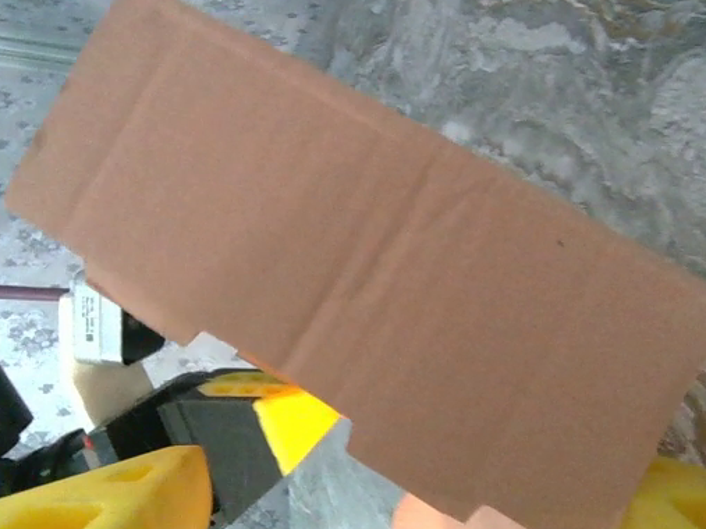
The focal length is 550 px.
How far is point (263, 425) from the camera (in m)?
0.229
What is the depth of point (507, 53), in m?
0.266
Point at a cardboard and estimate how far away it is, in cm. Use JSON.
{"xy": [508, 352], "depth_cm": 6.5}
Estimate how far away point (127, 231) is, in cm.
7.3
